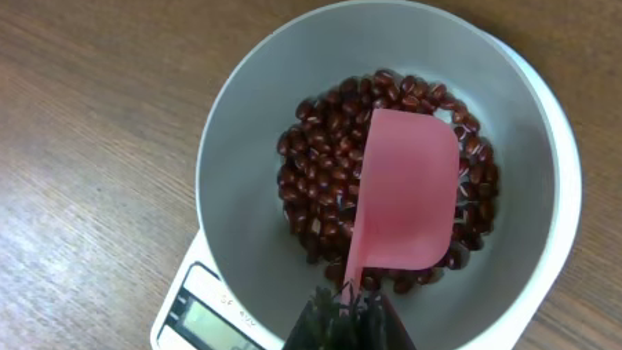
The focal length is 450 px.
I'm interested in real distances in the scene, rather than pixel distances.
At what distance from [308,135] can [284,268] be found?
5.5cm

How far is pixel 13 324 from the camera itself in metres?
0.308

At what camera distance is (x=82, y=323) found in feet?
0.949

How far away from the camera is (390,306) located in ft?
0.282

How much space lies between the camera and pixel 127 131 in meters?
0.283

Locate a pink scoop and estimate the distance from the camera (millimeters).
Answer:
(406, 206), 110 millimeters

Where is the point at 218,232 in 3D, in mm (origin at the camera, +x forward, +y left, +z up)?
(166, 32, -20)

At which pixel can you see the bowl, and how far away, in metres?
[237,109], 0.168 metres

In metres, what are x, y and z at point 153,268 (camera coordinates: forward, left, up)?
(0.273, 0.090, -0.053)

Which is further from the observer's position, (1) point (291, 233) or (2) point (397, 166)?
(1) point (291, 233)

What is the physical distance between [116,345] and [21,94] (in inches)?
6.91

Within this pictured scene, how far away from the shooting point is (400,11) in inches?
5.65

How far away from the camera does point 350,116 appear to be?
0.611ft

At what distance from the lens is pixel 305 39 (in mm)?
159

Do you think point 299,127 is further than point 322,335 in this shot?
Yes

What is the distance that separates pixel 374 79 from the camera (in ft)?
0.603

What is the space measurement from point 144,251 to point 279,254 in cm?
12.7

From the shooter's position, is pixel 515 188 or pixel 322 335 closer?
pixel 322 335

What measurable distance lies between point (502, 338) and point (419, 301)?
4.5 cm
